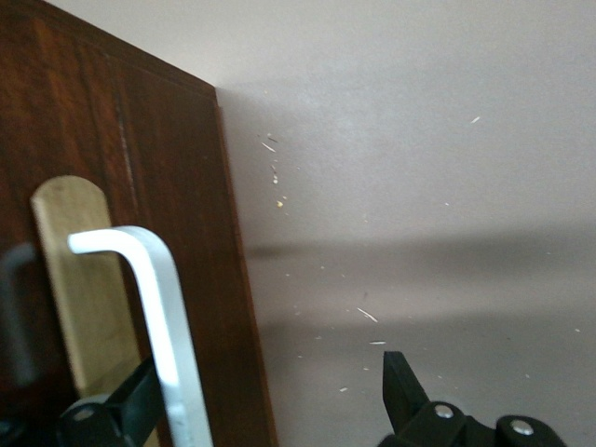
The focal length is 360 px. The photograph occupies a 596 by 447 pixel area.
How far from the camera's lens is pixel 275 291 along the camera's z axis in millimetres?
276

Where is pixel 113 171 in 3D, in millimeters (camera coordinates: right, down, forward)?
(-80, -24, 153)

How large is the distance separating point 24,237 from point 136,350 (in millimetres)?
61

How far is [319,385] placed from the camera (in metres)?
0.28

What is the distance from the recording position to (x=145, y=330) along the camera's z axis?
0.15 meters

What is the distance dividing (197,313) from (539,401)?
23.4cm

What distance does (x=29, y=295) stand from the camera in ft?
0.37

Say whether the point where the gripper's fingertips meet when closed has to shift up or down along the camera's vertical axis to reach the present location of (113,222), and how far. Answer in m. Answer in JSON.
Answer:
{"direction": "up", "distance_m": 0.065}

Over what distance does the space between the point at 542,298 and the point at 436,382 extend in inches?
3.61

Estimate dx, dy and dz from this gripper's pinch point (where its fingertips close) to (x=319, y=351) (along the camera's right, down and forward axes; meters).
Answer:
(0.025, 0.032, 0.110)

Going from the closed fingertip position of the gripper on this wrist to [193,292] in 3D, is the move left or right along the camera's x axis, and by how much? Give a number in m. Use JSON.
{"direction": "left", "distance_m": 0.050}

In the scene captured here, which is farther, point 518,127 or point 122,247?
point 518,127

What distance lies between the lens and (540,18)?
0.21 meters

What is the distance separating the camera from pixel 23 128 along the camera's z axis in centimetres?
11.7

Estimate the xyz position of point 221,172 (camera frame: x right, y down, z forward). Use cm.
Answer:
(-5.7, -3.9, 25.6)

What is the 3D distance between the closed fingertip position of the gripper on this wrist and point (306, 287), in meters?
0.11

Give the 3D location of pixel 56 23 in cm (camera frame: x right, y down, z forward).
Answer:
(-9.3, -7.7, 13.6)

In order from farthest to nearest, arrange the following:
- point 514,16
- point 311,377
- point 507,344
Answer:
1. point 311,377
2. point 507,344
3. point 514,16

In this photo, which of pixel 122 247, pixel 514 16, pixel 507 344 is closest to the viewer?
pixel 122 247

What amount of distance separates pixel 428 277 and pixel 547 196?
0.290 ft

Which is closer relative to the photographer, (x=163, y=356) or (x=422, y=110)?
(x=163, y=356)

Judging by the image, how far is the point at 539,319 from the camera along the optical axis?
0.772 ft

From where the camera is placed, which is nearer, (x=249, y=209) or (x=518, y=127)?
(x=518, y=127)

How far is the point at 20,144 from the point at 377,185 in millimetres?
195

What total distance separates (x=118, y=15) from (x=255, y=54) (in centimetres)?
11.8

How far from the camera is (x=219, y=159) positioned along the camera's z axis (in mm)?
256

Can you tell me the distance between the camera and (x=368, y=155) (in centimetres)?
24.7
